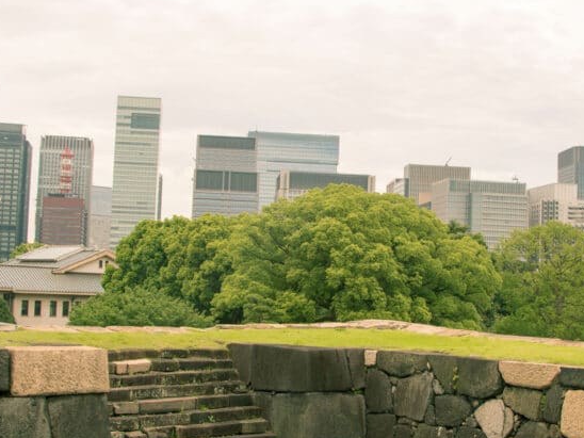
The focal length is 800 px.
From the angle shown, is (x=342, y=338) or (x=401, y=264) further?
(x=401, y=264)

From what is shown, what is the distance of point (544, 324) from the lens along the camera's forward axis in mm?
40035

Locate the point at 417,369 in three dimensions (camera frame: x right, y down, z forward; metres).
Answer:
(1.51, 1.81, 9.59)

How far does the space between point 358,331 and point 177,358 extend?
3.16 meters

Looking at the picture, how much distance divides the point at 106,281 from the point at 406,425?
169ft

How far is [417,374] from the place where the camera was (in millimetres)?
9589

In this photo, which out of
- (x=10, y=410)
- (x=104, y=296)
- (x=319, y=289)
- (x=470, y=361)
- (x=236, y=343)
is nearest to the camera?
(x=10, y=410)

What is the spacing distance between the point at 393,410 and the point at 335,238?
2085 cm

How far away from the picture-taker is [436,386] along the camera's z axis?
9.25 m

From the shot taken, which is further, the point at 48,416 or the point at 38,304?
the point at 38,304

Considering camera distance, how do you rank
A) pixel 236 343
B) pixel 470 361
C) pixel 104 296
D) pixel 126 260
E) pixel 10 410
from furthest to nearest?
pixel 126 260 → pixel 104 296 → pixel 236 343 → pixel 470 361 → pixel 10 410

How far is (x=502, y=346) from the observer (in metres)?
9.73

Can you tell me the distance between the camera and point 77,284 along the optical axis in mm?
67827

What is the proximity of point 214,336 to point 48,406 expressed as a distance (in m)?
4.87

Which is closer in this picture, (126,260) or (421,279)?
(421,279)

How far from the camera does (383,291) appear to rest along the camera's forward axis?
97.1 feet

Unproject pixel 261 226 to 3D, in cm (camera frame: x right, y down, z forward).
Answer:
(-125, 32, 3359)

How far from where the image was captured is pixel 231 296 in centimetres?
3195

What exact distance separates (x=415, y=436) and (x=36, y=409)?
14.4 feet

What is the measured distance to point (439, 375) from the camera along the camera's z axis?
9247mm

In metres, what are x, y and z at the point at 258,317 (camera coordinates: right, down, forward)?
(-1.27, 3.76, 30.75)

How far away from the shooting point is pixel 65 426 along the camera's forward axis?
7.62m

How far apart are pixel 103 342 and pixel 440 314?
2267 cm
